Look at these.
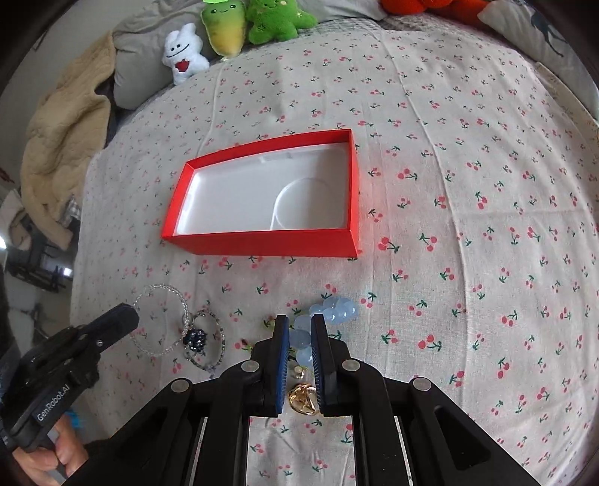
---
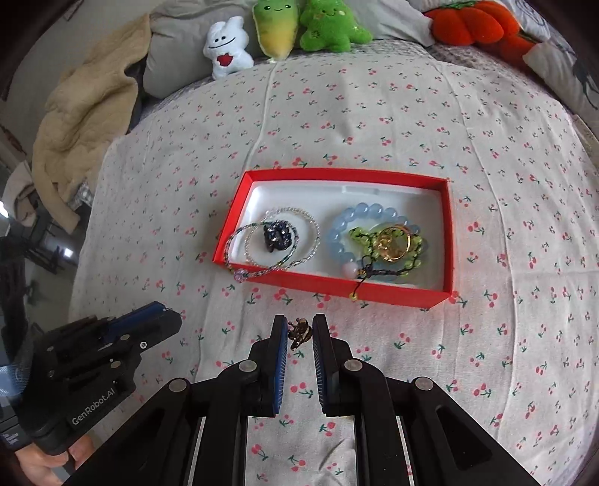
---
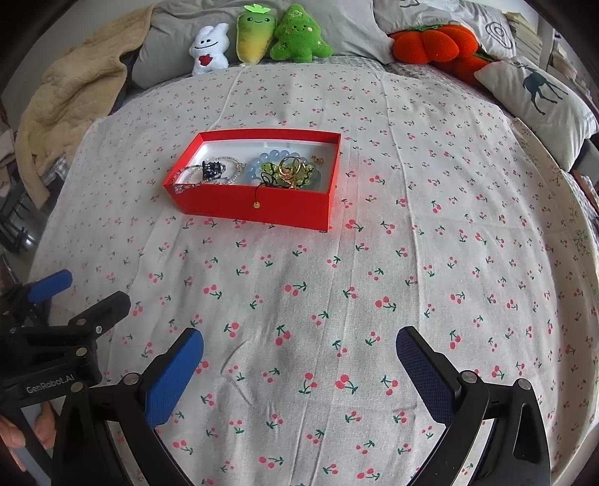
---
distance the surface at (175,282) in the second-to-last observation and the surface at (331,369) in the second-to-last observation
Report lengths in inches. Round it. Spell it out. Nine inches.
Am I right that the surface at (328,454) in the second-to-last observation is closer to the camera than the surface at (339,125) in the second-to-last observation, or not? Yes.
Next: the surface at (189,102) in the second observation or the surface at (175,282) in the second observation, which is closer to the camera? The surface at (175,282) in the second observation.
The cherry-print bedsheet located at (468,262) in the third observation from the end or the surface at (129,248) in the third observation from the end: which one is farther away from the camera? The surface at (129,248) in the third observation from the end.
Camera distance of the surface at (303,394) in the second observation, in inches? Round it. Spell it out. Seven inches.
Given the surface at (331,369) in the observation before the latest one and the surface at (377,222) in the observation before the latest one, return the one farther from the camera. The surface at (377,222) in the observation before the latest one.
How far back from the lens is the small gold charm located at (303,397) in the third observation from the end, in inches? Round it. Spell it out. Six inches.
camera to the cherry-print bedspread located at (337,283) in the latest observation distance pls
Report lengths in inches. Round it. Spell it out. Eight inches.
